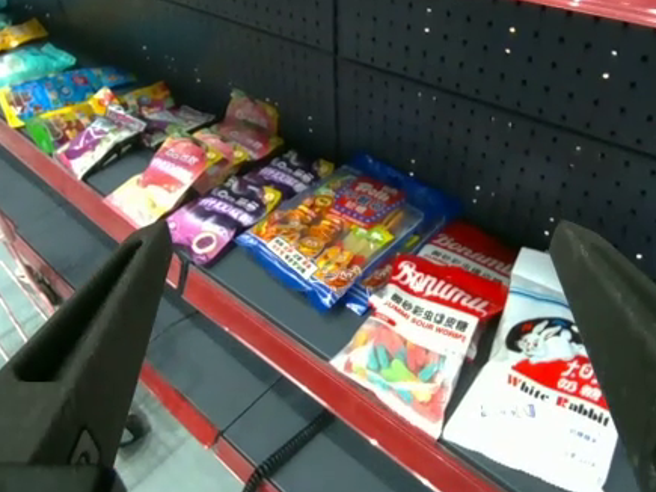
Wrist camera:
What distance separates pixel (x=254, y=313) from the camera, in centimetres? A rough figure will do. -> Approximately 56 cm.
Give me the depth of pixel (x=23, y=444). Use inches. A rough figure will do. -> The depth is 3 in.
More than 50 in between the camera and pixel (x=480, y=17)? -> no
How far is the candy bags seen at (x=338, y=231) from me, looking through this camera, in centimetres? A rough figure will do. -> The camera is 61 cm from the candy bags seen at (x=338, y=231).
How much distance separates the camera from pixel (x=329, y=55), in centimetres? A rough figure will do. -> Roughly 68 cm.
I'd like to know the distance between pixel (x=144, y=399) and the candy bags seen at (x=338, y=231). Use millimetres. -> Around 690 mm.
